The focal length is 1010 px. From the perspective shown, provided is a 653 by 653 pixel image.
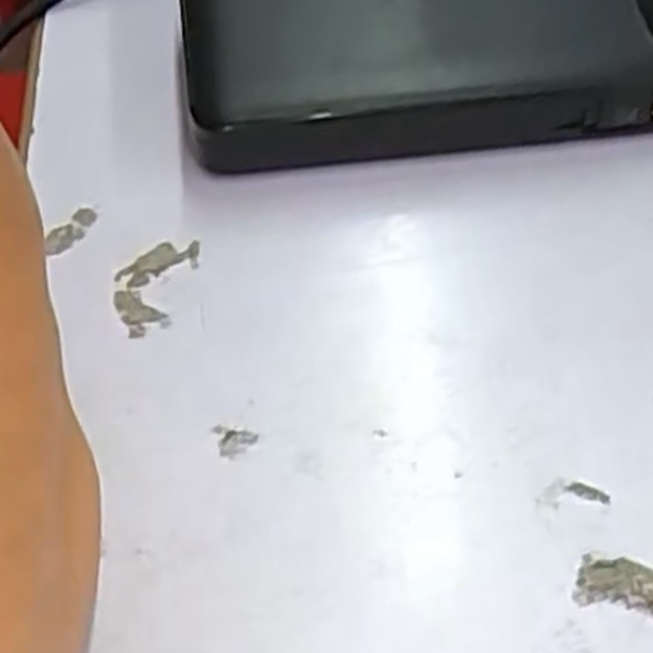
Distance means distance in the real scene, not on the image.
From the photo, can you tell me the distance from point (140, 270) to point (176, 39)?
10.1 centimetres

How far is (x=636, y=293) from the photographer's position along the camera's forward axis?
0.915 feet

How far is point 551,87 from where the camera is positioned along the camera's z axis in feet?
0.95

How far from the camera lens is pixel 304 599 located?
0.23 meters

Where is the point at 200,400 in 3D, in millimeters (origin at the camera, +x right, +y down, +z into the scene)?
(-32, 19, 255)

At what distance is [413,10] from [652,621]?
0.18 m

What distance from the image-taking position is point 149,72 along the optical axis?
1.114 ft

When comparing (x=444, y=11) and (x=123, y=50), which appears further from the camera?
(x=123, y=50)

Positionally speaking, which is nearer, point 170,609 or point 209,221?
point 170,609

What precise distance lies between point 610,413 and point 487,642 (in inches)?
2.76

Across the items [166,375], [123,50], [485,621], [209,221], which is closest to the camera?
[485,621]

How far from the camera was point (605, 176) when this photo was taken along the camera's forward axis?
300mm

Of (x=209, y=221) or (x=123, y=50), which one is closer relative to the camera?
(x=209, y=221)

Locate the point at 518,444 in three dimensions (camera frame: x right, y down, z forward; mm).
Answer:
(48, 30, 252)

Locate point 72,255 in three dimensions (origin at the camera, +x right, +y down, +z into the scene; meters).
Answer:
(-0.070, -0.019, 0.282)

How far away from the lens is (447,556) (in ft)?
0.77

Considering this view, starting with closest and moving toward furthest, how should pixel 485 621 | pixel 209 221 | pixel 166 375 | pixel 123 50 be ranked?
pixel 485 621 < pixel 166 375 < pixel 209 221 < pixel 123 50

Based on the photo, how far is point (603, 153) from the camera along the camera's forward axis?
302mm

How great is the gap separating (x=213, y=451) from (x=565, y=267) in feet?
0.37

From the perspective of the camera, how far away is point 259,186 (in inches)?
11.62

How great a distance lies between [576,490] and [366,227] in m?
0.10

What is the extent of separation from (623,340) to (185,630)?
0.449ft

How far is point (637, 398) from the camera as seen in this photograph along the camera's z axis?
0.26 metres
